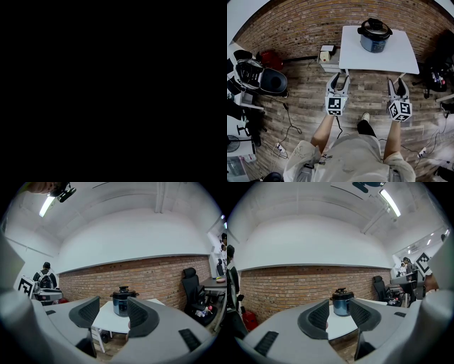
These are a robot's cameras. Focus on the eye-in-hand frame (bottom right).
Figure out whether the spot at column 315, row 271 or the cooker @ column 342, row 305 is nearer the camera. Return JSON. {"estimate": "cooker @ column 342, row 305"}
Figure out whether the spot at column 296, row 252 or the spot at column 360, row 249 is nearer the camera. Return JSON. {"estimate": "spot at column 296, row 252"}
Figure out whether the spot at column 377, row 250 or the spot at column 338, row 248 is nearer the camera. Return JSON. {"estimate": "spot at column 338, row 248"}
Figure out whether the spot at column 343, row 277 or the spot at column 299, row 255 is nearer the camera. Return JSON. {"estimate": "spot at column 299, row 255"}
